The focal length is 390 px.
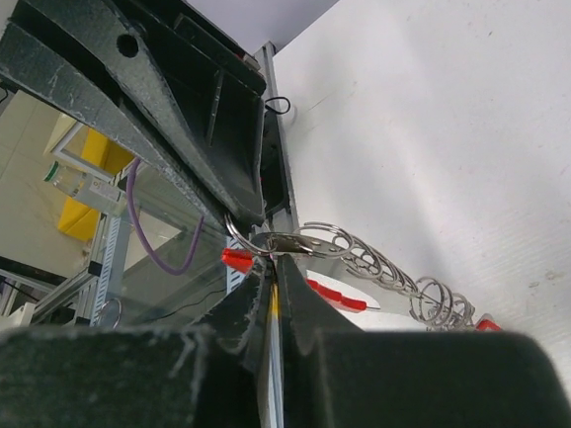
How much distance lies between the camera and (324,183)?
0.47 m

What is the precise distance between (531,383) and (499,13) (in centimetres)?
48.4

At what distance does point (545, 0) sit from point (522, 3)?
0.072 feet

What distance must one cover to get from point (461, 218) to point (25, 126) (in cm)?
299.7

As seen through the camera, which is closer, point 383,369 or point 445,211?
point 383,369

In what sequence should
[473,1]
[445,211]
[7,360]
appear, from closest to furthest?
1. [7,360]
2. [445,211]
3. [473,1]

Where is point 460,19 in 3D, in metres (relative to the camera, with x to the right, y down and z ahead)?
(0.200, -0.222, 0.439)

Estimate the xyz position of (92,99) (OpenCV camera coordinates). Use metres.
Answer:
(-0.075, -0.044, 0.147)

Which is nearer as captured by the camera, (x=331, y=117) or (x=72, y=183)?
(x=331, y=117)

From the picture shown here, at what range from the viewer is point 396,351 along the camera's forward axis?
0.03m

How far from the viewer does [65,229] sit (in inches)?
98.25

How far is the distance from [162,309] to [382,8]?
22.01 inches

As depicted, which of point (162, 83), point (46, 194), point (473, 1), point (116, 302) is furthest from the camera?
point (46, 194)

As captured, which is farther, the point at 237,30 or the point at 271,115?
the point at 237,30

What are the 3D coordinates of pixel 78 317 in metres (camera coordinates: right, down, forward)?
(-0.404, 0.202, 0.737)

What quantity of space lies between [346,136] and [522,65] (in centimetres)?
19.3

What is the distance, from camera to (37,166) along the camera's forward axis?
2.53 m

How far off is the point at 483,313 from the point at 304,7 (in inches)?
24.77

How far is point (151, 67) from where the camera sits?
138mm

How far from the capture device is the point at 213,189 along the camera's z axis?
0.14 meters

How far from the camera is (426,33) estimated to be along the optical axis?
467mm

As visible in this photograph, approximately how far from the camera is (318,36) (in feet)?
2.08

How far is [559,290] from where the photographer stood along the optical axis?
0.27 m
